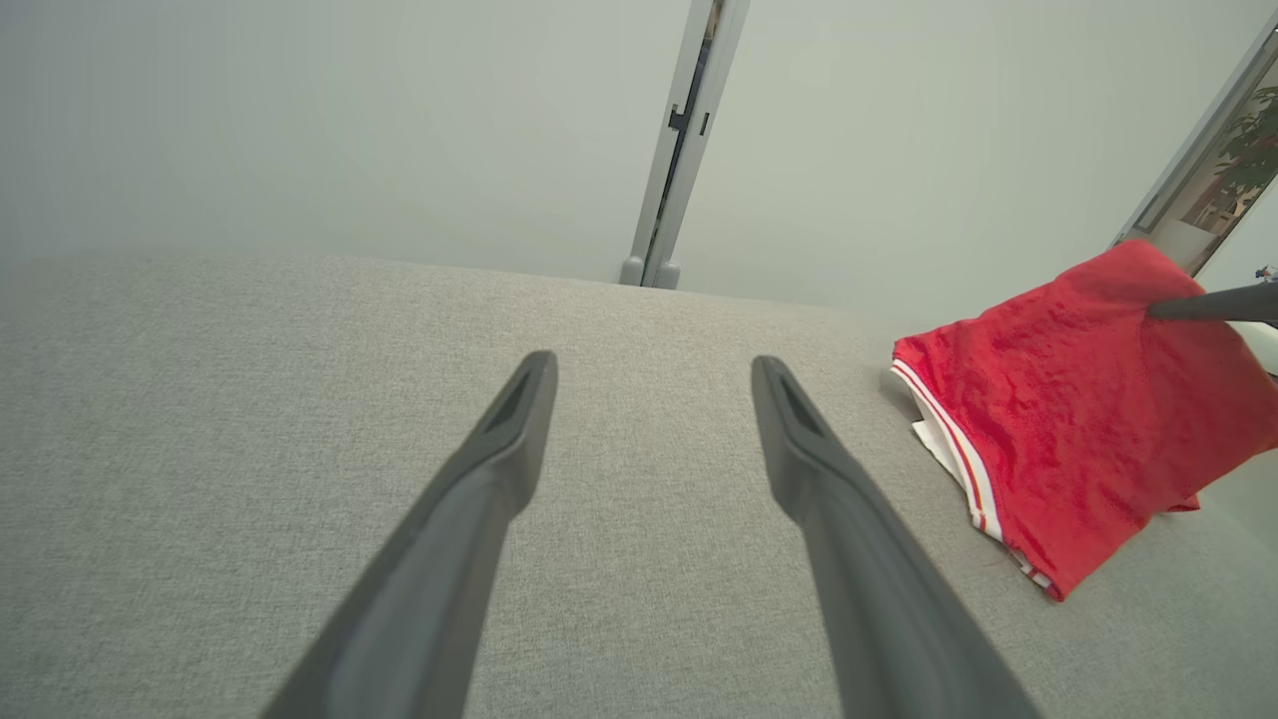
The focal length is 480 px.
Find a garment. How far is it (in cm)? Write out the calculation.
Location: (1058, 438)
Endpoints: (1018, 296), (1164, 511)
Apparent size = √((1164 - 1018)² + (511 - 296)²) = 260 px
Real size ≈ 17.8 cm
Distance = focal length · real size / apparent size = 480 · 17.8 / 260 = 32.9 cm
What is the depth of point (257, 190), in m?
0.681
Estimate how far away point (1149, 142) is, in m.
0.918
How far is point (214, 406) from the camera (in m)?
0.259
